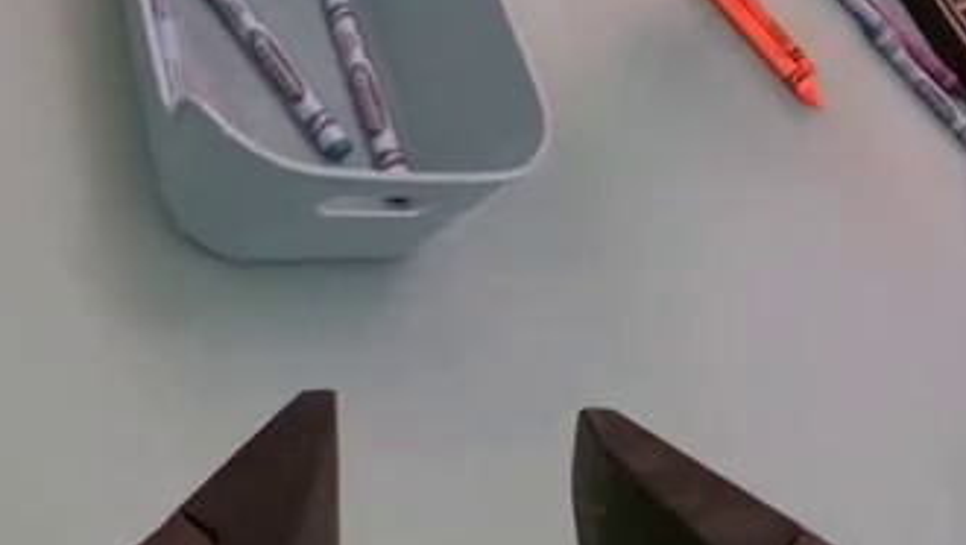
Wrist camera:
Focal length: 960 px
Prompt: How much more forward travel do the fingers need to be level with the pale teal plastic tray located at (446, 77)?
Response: 8.2 inches

